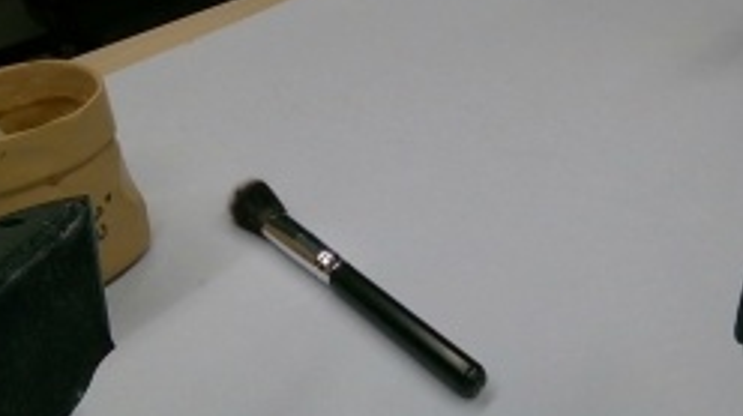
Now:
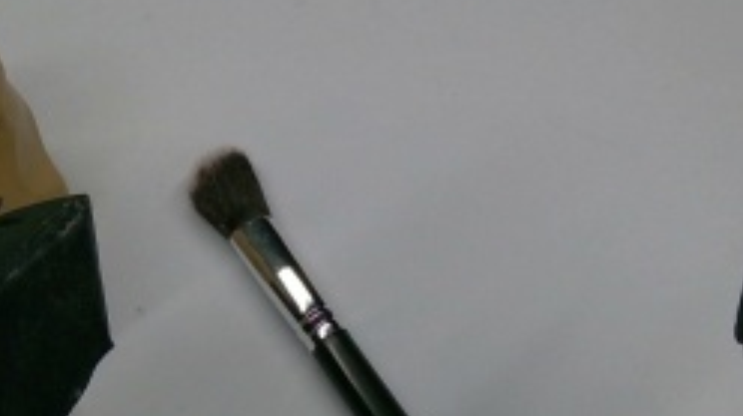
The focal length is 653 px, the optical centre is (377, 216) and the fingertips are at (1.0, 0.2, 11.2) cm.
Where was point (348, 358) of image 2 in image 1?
[355, 278]
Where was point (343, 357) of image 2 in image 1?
[353, 281]
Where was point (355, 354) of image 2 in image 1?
[360, 277]
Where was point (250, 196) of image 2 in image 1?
[273, 203]
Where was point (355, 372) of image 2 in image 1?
[361, 285]
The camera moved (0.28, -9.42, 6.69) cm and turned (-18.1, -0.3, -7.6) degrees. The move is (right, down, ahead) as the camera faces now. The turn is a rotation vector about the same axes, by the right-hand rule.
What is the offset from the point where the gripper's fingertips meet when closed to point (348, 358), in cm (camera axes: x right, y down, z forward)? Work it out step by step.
In image 1: (355, 278)
Lens distortion: small
Corrected for the turn = (355, 278) rotated by (18.1, 0.3, 7.6) degrees = (364, 66)
Shift in y = 66 - 358 = -292 px
Pixels from centre = 66 - 216 = -150 px
Depth = (focal length * move down - pixels from centre * move ahead) / shift = (653 * (-9.42) - (-150) * 6.69) / (-292) = (-6151.26 - (-1003.5)) / (-292) = -5147.76 / (-292) = 17.6 cm
Right of the camera = (x - centre x) * depth / focal length = (348 - 377) * 17.6 / 653 = -0.8 cm
Down from the camera = (y - centre y) * depth / focal length = (358 - 216) * 17.6 / 653 = 3.8 cm
Offset = (right, down, depth) - fingertips = (-0.8, 3.8, 17.6) - (1.0, 0.2, 11.2) = (-1.8, 3.6, 6.4) cm
Between the fingers? no
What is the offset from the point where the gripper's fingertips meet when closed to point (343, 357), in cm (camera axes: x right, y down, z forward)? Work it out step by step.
In image 1: (353, 281)
Lens distortion: small
Corrected for the turn = (353, 281) rotated by (18.1, 0.3, 7.6) degrees = (361, 69)
Shift in y = 69 - 357 = -288 px
Pixels from centre = 69 - 216 = -147 px
Depth = (focal length * move down - pixels from centre * move ahead) / shift = (653 * (-9.42) - (-147) * 6.69) / (-288) = (-6151.26 - (-983.43)) / (-288) = -5167.83 / (-288) = 17.9 cm
Right of the camera = (x - centre x) * depth / focal length = (343 - 377) * 17.9 / 653 = -0.9 cm
Down from the camera = (y - centre y) * depth / focal length = (357 - 216) * 17.9 / 653 = 3.9 cm
Offset = (right, down, depth) - fingertips = (-0.9, 3.9, 17.9) - (1.0, 0.2, 11.2) = (-1.9, 3.7, 6.7) cm
Between the fingers? no
